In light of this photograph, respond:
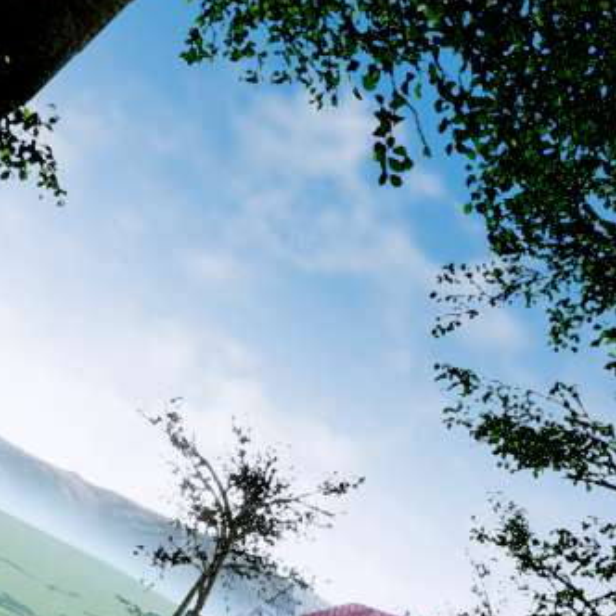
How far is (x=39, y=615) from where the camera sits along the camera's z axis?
116ft

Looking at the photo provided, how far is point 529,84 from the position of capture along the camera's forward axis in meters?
4.64

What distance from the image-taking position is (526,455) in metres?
13.7

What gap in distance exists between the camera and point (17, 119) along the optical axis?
640 cm

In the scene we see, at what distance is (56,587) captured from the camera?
51242 millimetres

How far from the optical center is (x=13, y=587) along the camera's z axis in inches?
1581

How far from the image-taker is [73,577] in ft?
215

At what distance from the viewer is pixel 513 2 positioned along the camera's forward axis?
4242 mm
